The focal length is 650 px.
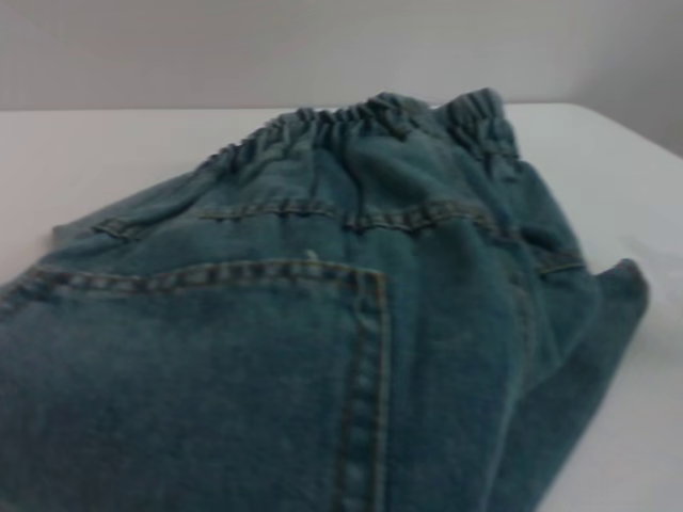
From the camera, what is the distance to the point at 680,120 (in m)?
0.81

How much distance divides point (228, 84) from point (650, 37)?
0.46 meters

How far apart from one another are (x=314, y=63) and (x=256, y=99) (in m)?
0.05

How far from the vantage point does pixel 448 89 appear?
23.08 inches

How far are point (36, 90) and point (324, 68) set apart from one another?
20.5 centimetres

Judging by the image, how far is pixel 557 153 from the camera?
0.55 meters

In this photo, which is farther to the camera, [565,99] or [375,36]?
[565,99]

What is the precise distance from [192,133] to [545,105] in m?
0.37

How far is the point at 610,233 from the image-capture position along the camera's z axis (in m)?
0.43

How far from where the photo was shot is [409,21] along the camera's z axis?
0.51 m

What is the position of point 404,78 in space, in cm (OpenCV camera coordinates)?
(5.9, -15.2, 54.8)

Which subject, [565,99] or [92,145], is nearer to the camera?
[92,145]

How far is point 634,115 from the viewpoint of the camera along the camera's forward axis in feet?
2.46

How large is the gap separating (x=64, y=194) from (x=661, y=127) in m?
0.71

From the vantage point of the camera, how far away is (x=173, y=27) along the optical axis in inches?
16.13

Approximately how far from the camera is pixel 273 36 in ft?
1.50

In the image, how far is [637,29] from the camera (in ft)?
2.12

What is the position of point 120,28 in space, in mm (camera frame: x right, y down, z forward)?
(-128, -138, 392)

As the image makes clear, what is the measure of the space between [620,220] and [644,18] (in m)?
0.29

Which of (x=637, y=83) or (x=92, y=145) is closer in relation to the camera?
(x=92, y=145)

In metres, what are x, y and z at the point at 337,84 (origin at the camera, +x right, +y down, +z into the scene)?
(0.003, -0.138, 0.515)
